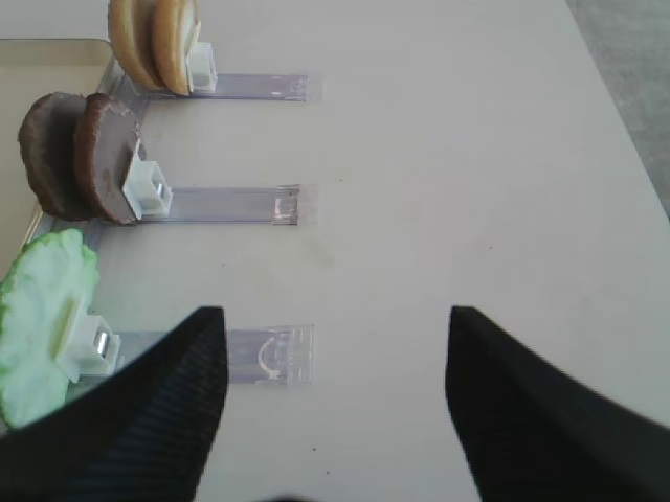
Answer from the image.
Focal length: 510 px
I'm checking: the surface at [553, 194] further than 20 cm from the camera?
yes

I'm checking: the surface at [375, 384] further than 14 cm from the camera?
yes

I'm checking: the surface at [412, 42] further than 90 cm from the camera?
no

